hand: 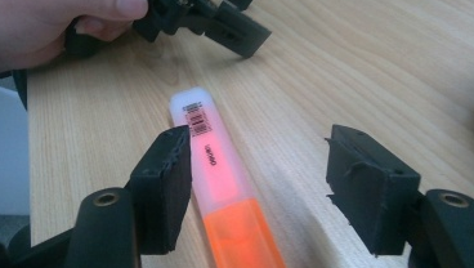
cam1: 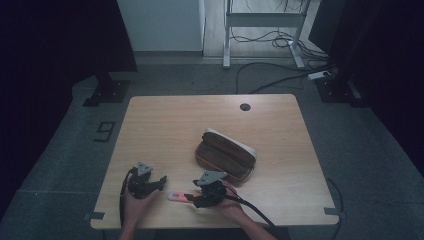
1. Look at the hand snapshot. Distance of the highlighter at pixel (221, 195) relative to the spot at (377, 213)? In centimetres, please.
7 cm
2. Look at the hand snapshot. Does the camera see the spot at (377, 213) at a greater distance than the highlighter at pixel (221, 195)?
No
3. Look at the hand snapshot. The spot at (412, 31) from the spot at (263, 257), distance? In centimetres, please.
19 cm
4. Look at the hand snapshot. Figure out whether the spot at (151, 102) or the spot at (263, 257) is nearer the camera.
The spot at (263, 257)
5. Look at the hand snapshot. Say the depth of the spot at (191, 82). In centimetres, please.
19 cm
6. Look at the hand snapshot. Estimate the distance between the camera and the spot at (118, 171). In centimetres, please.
15 cm
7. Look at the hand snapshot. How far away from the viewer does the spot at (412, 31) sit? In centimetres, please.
20 cm
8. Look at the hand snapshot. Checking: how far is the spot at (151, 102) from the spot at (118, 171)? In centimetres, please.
5 cm
